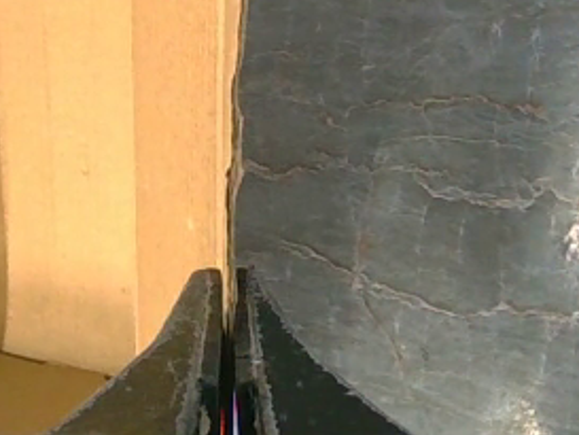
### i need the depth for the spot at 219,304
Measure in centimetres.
roughly 12.6cm

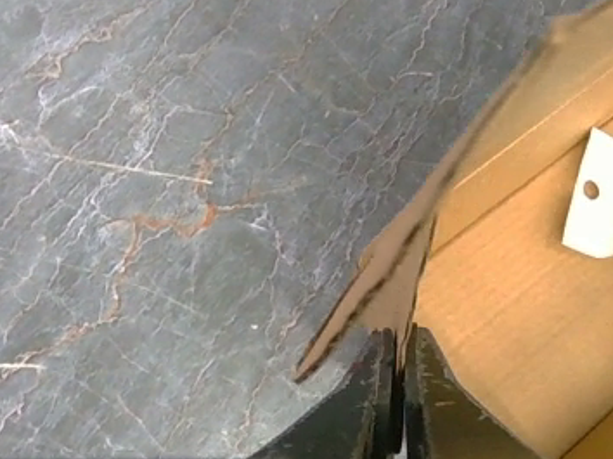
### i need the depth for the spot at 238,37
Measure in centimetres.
roughly 27.9cm

